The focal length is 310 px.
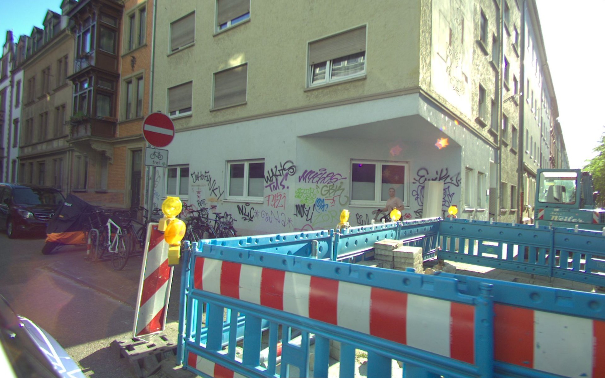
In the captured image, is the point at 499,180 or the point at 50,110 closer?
the point at 499,180

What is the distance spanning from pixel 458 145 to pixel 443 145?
0.48 metres

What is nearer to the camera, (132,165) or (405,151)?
(405,151)

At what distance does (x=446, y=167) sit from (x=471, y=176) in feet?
6.49

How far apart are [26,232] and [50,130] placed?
15.6m

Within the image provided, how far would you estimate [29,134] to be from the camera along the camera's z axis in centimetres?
2468

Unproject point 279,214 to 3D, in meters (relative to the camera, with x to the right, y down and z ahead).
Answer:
(-0.53, 0.78, 9.23)

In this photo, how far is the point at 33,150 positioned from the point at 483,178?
2980 cm

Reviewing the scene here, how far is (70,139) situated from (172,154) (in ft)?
36.2

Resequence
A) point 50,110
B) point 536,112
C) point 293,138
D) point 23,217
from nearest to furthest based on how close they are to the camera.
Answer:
point 293,138 → point 23,217 → point 50,110 → point 536,112

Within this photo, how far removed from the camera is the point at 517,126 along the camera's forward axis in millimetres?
17837

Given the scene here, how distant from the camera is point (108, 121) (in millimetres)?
15411

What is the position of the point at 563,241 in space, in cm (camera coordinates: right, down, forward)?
(519, 101, 614)

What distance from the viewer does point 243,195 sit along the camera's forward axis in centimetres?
1044

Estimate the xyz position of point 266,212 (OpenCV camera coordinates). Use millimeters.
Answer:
(-956, 728, 9536)

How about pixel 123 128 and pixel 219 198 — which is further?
pixel 123 128

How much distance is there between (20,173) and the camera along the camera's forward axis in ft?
84.5

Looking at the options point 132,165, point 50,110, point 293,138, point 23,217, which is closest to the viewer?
point 293,138

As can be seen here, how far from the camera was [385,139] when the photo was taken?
919cm

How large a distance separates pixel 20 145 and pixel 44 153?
7.43 meters

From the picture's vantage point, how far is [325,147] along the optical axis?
9068 millimetres

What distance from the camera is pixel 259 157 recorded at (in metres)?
9.82

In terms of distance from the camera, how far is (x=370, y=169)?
14.6 m
